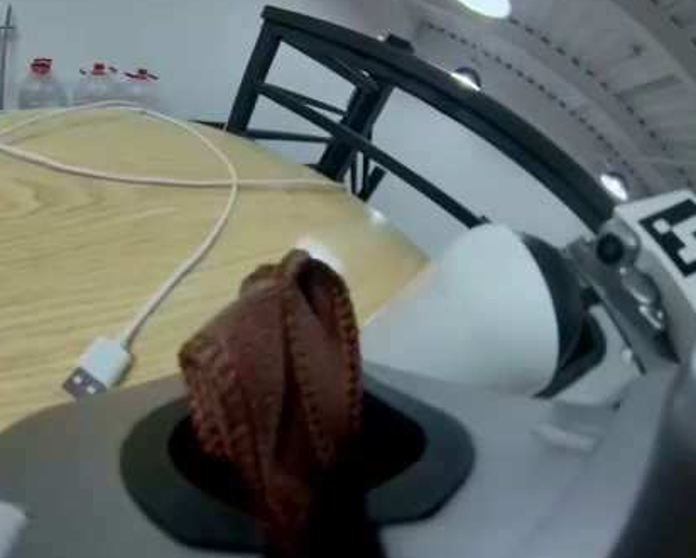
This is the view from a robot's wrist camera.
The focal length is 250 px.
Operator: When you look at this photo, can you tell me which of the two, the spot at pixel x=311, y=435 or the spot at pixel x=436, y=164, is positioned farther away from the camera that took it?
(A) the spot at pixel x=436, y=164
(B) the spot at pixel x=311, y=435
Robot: A
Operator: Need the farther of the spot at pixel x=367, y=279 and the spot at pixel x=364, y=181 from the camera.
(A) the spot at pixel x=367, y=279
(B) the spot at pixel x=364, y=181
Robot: B
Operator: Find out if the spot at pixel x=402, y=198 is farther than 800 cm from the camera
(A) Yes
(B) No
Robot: B
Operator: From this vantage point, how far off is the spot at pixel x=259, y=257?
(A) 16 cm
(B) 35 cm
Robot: A
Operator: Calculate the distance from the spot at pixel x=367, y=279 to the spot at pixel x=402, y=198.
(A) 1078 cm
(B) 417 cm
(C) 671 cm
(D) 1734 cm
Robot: B
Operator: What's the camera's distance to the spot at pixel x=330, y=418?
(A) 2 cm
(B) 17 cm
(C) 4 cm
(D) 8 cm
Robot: D
